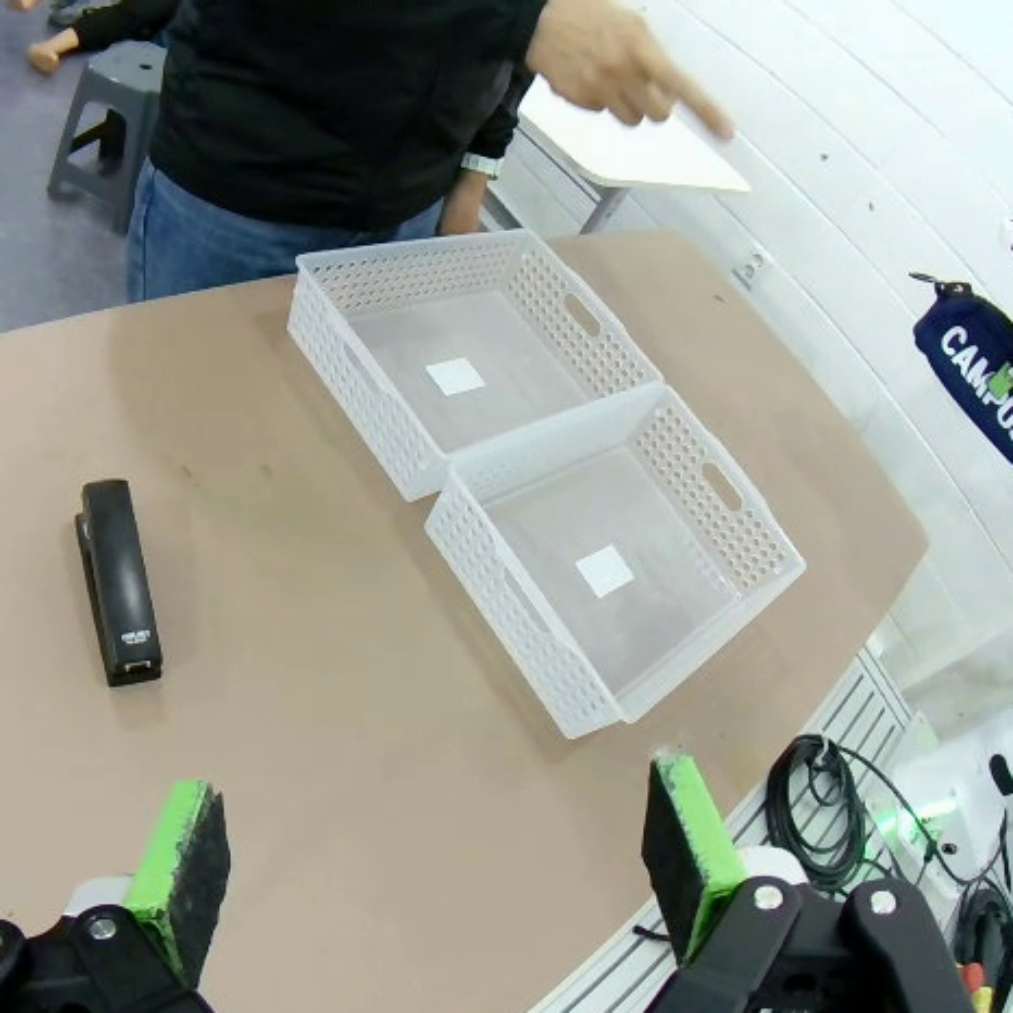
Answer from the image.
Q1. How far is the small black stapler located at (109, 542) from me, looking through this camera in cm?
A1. 42.7 cm

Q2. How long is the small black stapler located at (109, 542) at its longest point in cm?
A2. 11.8 cm

